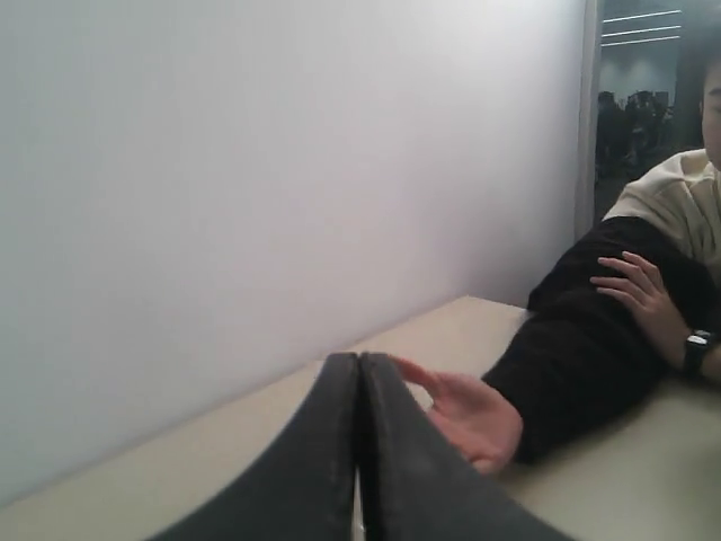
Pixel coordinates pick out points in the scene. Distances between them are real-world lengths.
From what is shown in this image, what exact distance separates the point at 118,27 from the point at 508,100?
2.423 feet

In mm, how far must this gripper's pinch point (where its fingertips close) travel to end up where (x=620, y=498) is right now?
498

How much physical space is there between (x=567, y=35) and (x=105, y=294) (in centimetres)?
104.0

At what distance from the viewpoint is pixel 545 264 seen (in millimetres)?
1324

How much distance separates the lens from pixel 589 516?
493 mm

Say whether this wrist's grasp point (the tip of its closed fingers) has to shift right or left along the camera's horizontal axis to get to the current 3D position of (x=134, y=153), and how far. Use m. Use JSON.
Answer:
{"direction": "left", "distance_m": 0.243}

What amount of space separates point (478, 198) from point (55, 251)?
0.741 metres

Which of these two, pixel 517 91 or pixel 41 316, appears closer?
pixel 41 316

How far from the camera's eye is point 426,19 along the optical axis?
869mm

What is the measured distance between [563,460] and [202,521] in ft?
1.924

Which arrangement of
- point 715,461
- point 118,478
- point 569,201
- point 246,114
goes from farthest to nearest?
1. point 569,201
2. point 246,114
3. point 118,478
4. point 715,461

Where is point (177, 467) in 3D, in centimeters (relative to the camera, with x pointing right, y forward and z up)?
(-20.3, 62.9, -24.9)

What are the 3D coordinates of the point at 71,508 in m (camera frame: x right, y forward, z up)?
(-0.294, 0.575, -0.270)

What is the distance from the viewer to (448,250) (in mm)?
1032

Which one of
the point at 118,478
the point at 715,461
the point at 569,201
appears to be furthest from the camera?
the point at 569,201

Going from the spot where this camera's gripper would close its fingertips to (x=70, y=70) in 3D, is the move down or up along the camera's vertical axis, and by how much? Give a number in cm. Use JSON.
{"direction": "up", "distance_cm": 20.2}

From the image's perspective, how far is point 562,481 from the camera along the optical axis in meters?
0.539

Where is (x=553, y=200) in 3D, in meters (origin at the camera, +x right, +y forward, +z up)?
(0.452, 1.287, 0.105)

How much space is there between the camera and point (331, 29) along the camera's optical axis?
2.462ft

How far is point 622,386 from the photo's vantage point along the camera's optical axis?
0.607 m

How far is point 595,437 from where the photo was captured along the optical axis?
0.601 meters

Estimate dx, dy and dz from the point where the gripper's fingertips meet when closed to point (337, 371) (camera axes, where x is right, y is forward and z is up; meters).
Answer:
(-0.006, -0.015, 0.008)

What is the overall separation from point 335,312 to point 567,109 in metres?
0.753

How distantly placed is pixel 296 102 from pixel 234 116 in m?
0.097

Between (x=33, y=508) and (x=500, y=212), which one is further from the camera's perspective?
(x=500, y=212)

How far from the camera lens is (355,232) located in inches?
33.74

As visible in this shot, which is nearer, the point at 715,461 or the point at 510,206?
the point at 715,461
